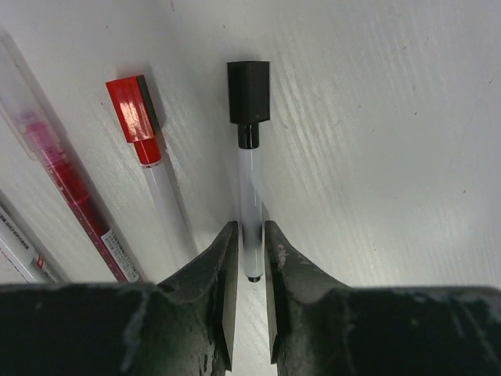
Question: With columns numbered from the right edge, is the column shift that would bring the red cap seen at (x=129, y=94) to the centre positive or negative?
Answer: Negative

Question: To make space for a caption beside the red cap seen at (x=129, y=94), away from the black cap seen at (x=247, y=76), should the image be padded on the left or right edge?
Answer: Left

